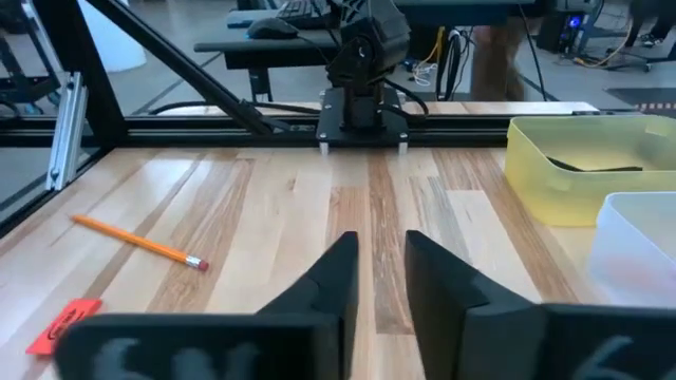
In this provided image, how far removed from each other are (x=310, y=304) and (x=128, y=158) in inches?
20.03

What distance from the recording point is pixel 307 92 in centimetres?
259.3

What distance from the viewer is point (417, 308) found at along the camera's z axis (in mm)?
94

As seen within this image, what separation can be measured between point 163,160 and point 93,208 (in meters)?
0.111

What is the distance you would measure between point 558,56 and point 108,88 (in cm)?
497.8

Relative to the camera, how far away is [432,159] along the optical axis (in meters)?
0.453

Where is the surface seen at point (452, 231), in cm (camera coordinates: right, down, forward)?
(10.8, 3.8, 33.6)

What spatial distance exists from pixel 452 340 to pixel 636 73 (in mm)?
4828

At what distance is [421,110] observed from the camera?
0.574m

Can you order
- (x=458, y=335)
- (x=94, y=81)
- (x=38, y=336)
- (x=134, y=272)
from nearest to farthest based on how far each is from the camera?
(x=458, y=335)
(x=38, y=336)
(x=134, y=272)
(x=94, y=81)

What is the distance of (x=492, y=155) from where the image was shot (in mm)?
460

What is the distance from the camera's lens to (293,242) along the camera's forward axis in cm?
32.7

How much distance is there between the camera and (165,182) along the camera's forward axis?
0.420 metres

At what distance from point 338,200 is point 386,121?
16.5cm

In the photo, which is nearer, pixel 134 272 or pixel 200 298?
pixel 200 298

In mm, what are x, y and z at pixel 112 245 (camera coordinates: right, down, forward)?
(-222, 51, 328)

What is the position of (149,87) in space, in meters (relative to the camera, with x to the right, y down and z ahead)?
(-1.615, -0.885, 2.840)

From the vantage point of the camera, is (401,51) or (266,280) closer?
(266,280)

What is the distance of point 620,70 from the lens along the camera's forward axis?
3645 millimetres

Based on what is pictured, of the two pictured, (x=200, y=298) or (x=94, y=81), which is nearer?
(x=200, y=298)

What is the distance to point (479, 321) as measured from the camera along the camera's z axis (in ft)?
0.199

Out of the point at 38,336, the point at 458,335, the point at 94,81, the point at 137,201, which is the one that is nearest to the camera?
the point at 458,335

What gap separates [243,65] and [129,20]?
1.373ft
